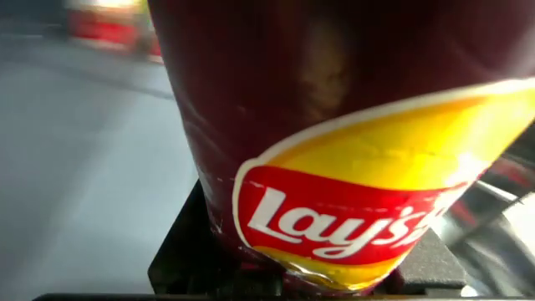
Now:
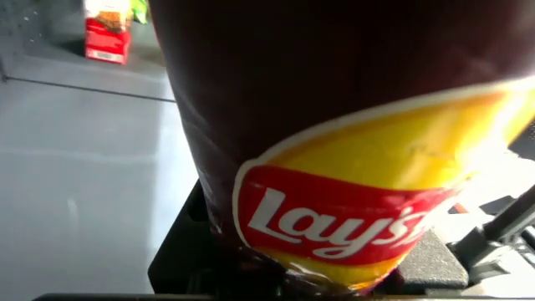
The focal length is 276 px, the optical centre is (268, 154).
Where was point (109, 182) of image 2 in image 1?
[64, 151]
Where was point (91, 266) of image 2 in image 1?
[22, 211]
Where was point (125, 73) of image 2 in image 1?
[120, 62]
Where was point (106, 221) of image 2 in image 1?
[48, 181]
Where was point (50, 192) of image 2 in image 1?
[14, 151]
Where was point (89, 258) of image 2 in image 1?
[23, 205]
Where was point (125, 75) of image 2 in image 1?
[117, 64]
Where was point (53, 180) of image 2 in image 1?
[20, 142]
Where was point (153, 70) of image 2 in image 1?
[143, 62]
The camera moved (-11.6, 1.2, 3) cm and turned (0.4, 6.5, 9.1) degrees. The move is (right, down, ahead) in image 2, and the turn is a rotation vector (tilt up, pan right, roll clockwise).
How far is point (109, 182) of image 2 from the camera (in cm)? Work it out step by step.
In image 1: (64, 151)
Lens distortion: small
Corrected for the turn = (64, 151) rotated by (-0.4, -6.5, -9.1) degrees = (13, 191)
Parallax in x = 13 − 109 = -96 px
Pixels from centre = 13 − 268 = -255 px
Depth = (focal length × move right − pixels from centre × move ahead) / parallax = (276 × (-11.6) − (-255) × 3) / (-96) = (-3201.6 − (-765)) / (-96) = -2436.6 / (-96) = 25.4 cm
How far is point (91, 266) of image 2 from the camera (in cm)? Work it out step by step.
In image 1: (22, 211)
Lens distortion: small
Corrected for the turn = (22, 211) rotated by (-0.4, -6.5, -9.1) degrees = (-27, 265)
Parallax in x = -27 − 91 = -118 px
Pixels from centre = -27 − 268 = -295 px
Depth = (focal length × move right − pixels from centre × move ahead) / parallax = (276 × (-11.6) − (-295) × 3) / (-118) = (-3201.6 − (-885)) / (-118) = -2316.6 / (-118) = 19.6 cm
